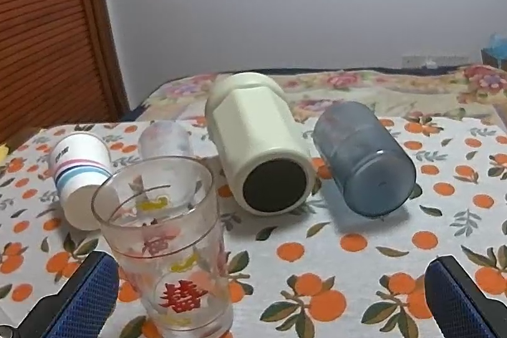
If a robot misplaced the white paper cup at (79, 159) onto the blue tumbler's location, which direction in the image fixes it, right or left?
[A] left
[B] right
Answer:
[A]
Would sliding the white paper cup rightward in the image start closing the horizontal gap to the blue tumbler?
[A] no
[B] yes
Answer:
[B]
